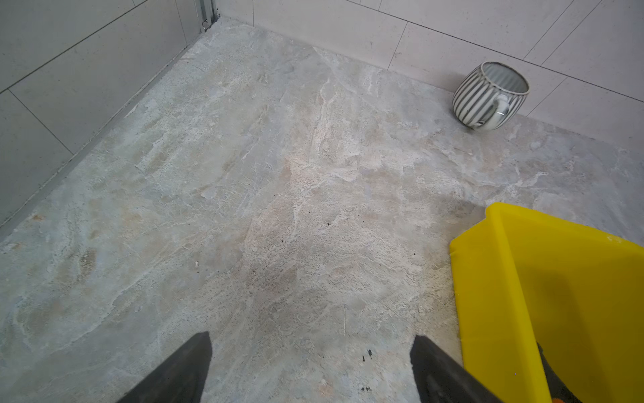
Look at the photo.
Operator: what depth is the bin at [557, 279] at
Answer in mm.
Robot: 279 mm.
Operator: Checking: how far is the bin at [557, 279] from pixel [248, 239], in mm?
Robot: 377 mm.
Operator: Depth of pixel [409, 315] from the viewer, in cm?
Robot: 22.9 cm.
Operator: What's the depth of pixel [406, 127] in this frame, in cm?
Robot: 37.6 cm.
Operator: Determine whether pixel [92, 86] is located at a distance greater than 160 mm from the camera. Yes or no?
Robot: Yes.
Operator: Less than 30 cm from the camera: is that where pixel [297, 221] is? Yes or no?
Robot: Yes.
